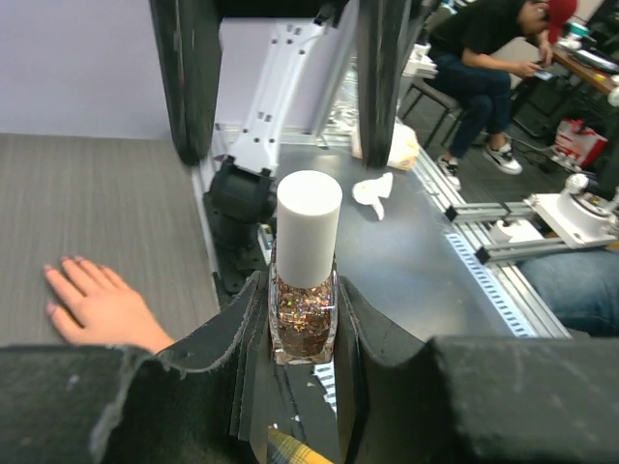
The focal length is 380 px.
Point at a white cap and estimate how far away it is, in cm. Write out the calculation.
Location: (308, 193)
Edges: (278, 228), (336, 230)
Apparent size = sqrt((336 - 278)^2 + (230 - 228)^2) = 58 px
Actual size: about 1.4 cm
Distance from the camera = focal length * actual size / apparent size = 380 * 1.4 / 58 = 9.2 cm
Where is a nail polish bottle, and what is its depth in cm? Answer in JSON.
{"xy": [302, 271], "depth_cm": 10.1}
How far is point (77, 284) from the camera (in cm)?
44.2
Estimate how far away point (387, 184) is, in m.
0.774
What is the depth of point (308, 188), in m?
0.089
